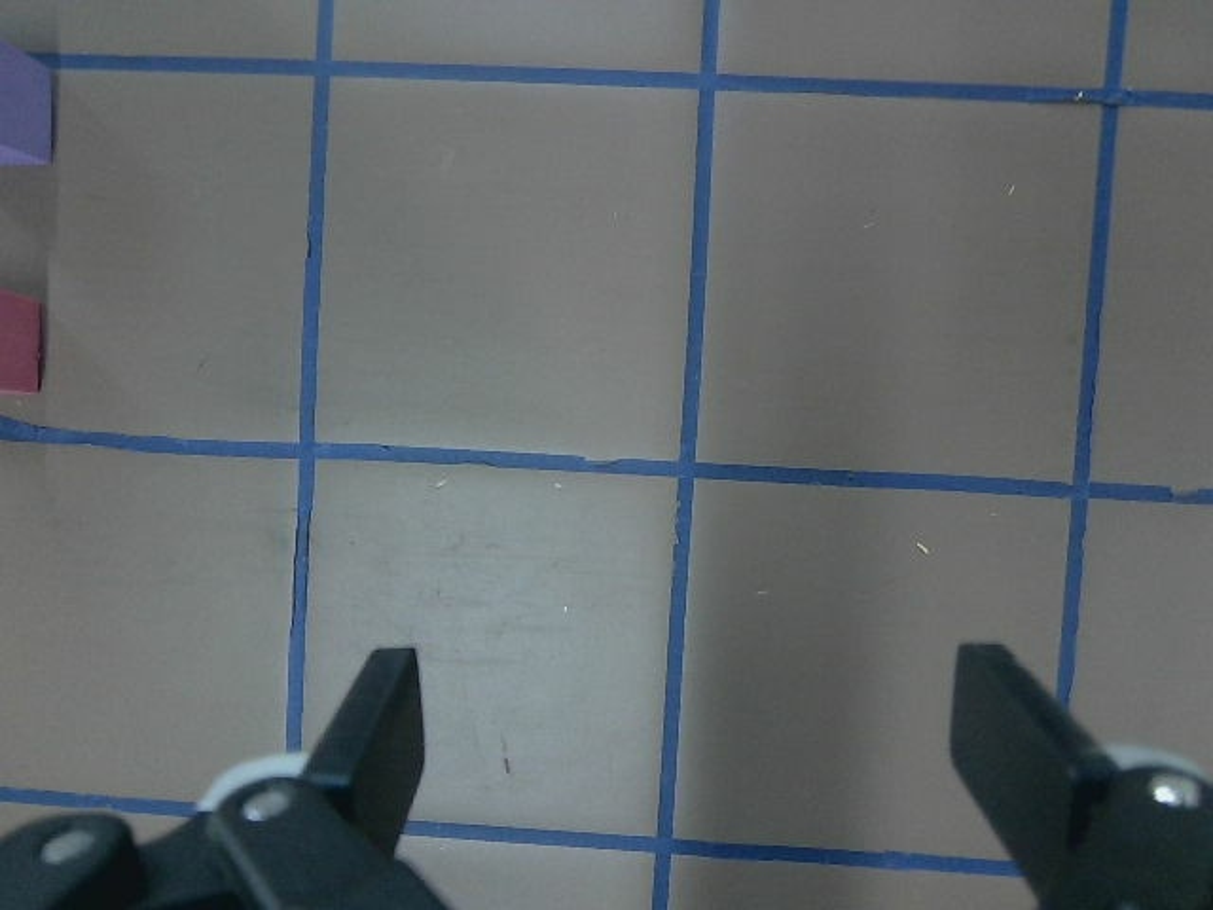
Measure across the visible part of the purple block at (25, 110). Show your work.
Actual span ≈ 6.4 cm
Edges: (25, 55), (25, 163)
Apparent span = 163 − 55 = 108 px
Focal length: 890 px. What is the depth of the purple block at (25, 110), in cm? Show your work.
Depth = focal length × actual span ÷ apparent span = 890 × 6.4 ÷ 108 = 52.7 cm
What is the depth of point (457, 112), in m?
0.548
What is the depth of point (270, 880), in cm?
8.3
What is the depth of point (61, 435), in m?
0.563
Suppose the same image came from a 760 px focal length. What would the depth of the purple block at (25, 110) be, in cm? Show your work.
Depth = focal length × actual span ÷ apparent span = 760 × 6.4 ÷ 108 = 45.0 cm
